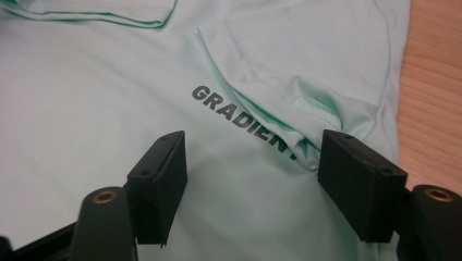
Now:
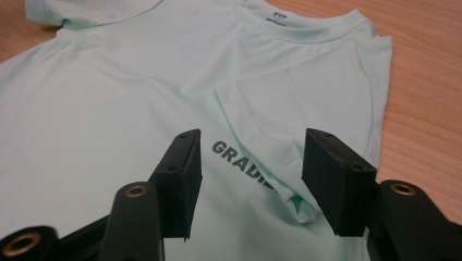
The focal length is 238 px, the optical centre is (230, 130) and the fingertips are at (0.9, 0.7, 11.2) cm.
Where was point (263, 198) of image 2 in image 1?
[255, 150]
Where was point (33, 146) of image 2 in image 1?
out of view
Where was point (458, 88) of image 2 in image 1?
out of view
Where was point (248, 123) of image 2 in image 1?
[238, 64]
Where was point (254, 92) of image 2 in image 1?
[245, 31]
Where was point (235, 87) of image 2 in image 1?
[223, 26]
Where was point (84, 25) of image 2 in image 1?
out of view
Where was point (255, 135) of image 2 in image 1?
[246, 78]
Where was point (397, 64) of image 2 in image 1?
[416, 4]
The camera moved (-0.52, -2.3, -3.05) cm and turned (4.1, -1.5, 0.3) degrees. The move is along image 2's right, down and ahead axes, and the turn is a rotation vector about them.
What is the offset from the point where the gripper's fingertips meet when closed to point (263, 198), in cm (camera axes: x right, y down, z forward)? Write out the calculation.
Same point in image 1: (255, 150)
Lens distortion: small
Corrected for the turn = (255, 150) rotated by (-4.1, 1.5, -0.3) degrees = (262, 167)
Disparity in y = 167 - 198 = -31 px
Pixels from centre = 167 - 130 = 37 px
Depth = (focal length × move down - pixels from centre × move ahead) / disparity = (238 × (-2.3) - 37 × (-3.05)) / (-31) = (-547.4 - (-112.85)) / (-31) = -434.55 / (-31) = 14.0 cm
Right of the camera = (x - centre x) × depth / focal length = (263 - 230) × 14.0 / 238 = 1.9 cm
Down from the camera = (y - centre y) × depth / focal length = (198 - 130) × 14.0 / 238 = 4.0 cm
From the fingertips = (right, down, depth) - fingertips = (1.9, 4.0, 14.0) - (0.9, 0.7, 11.2) = (1.0, 3.3, 2.8) cm
Between the fingers? no
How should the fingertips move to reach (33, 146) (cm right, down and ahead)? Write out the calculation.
Same point in image 1: out of view, so can't triangulate
Depth by eye ≈ 16.5 cm
Right of the camera ≈ -13.9 cm
Down from the camera ≈ 1.1 cm
From the fingertips = (right, down, depth) - fingertips = (-13.9, 1.1, 16.5) - (0.9, 0.7, 11.2) = (-14.8, 0.4, 5.3) cm
Between the fingers? no
